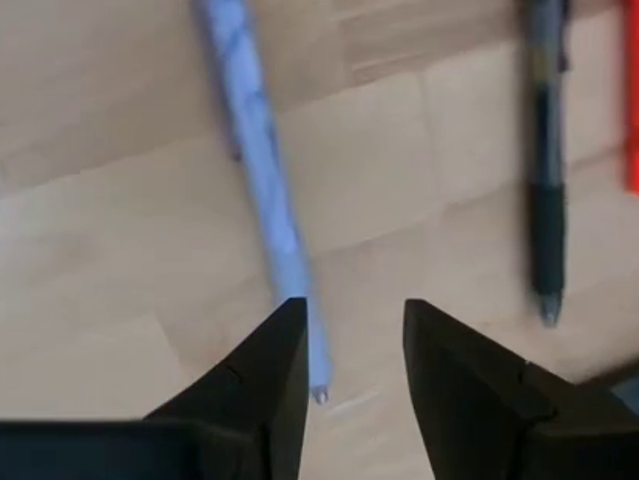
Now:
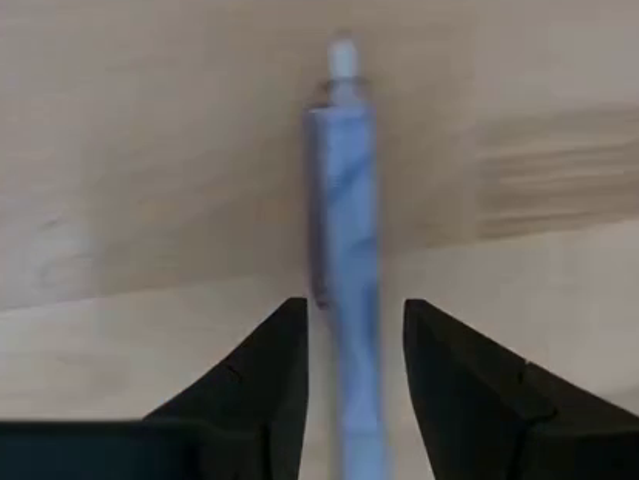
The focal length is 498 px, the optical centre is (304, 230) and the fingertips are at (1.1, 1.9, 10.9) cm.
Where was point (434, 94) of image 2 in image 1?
out of view
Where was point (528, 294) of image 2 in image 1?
[395, 128]
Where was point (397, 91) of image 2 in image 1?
out of view
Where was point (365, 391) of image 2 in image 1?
[281, 221]
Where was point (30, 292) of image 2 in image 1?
out of view
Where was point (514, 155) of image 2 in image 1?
[365, 11]
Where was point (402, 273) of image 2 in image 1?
[295, 124]
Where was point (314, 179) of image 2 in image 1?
[210, 54]
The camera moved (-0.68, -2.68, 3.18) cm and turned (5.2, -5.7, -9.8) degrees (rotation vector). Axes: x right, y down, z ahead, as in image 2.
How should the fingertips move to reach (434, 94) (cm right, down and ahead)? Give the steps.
In image 1: out of view, so can't triangulate
Depth ≈ 10.5 cm
Right of the camera = (x − centre x) × depth / focal length = (434 − 304) × 10.5 / 498 = 2.7 cm
Down from the camera = (y − centre y) × depth / focal length = (94 − 230) × 10.5 / 498 = -2.9 cm
From the fingertips = (right, down, depth) − fingertips = (2.7, -2.9, 10.5) − (1.1, 1.9, 10.9) = (1.6, -4.8, -0.4) cm
Between the fingers? no
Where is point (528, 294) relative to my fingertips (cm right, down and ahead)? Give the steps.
In image 1: (395, 128)
Lens distortion: small
Corrected for the turn = (395, 128) rotated by (-5.2, 5.7, 9.8) degrees = (458, 194)
Disparity in y = 194 − 294 = -100 px
Pixels from centre = 194 − 230 = -36 px
Depth = (focal length × move down − pixels from centre × move ahead) / disparity = (498 × (-2.68) − (-36) × 3.18) / (-100) = (-1334.64 − (-114.48)) / (-100) = -1220.16 / (-100) = 12.2 cm
Right of the camera = (x − centre x) × depth / focal length = (528 − 304) × 12.2 / 498 = 5.5 cm
Down from the camera = (y − centre y) × depth / focal length = (294 − 230) × 12.2 / 498 = 1.6 cm
From the fingertips = (right, down, depth) − fingertips = (5.5, 1.6, 12.2) − (1.1, 1.9, 10.9) = (4.4, -0.3, 1.3) cm
Between the fingers? maybe
